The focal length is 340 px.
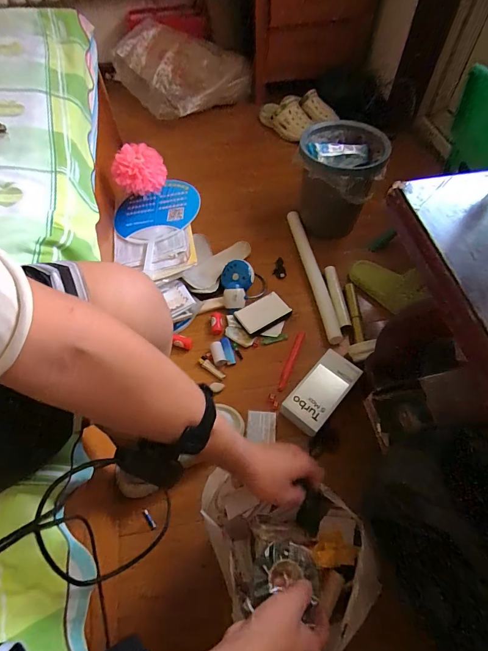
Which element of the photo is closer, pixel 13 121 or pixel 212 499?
pixel 212 499

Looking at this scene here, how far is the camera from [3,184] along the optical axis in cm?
60.7

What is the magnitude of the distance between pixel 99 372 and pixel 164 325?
12.8 centimetres

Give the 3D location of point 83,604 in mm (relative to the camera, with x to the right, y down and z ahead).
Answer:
(-183, 319, 391)

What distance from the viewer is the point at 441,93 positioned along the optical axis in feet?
4.265

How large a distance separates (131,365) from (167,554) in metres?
0.575

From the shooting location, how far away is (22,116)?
28.30 inches

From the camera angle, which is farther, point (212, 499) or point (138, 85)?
point (138, 85)

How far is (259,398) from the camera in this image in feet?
2.707

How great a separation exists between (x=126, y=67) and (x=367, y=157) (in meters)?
1.123

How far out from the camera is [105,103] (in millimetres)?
1290

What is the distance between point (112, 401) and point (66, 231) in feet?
1.454

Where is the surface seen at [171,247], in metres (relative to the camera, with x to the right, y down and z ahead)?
(-0.201, -0.218, 0.958)

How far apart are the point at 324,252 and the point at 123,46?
3.808 ft

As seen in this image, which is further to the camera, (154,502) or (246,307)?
(246,307)

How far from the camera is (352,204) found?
95.7cm

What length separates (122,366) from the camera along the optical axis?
0.276 metres

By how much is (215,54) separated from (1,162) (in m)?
1.114

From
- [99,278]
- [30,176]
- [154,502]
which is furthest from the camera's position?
[154,502]

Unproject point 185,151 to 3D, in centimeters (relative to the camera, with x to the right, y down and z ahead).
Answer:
(-25.3, -76.1, 149.8)

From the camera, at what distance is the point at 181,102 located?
1399 millimetres

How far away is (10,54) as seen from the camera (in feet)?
2.706

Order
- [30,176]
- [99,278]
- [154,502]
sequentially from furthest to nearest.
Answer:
[154,502] → [30,176] → [99,278]
